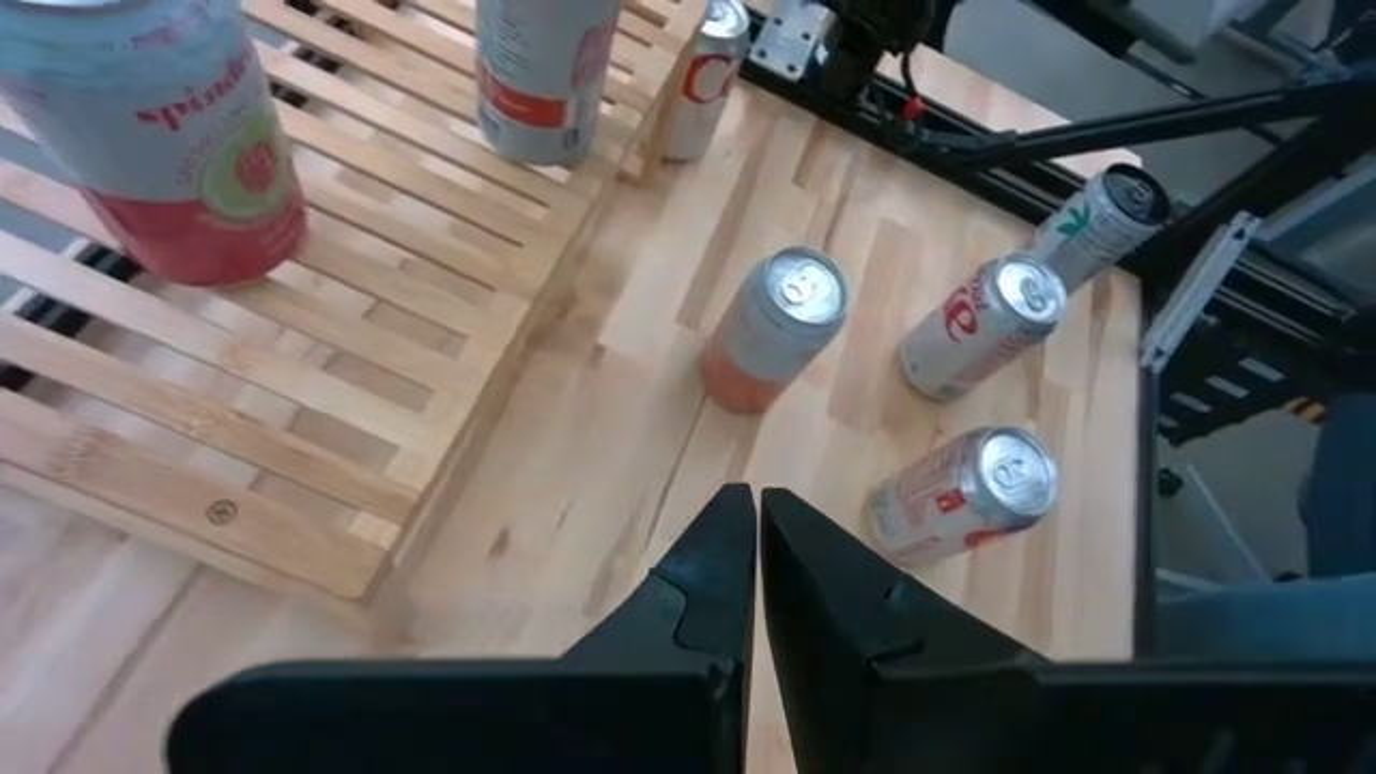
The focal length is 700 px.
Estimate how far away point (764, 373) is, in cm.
44.4
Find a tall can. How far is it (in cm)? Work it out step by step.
Pixel: (996, 319)
Endpoints: (905, 375), (1054, 273)
Size in the image = sqrt((1054 - 905)^2 + (375 - 273)^2) = 181 px
Actual size: about 12.7 cm
Distance = focal length * actual size / size in the image = 700 * 12.7 / 181 = 49.1 cm
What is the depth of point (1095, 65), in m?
2.408
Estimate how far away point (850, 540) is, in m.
0.082
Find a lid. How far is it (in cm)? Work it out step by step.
Pixel: (1020, 474)
Endpoints: (984, 438), (1053, 507)
Size in the image = sqrt((1053 - 984)^2 + (507 - 438)^2) = 98 px
Actual size: about 5.3 cm
Distance = focal length * actual size / size in the image = 700 * 5.3 / 98 = 37.9 cm
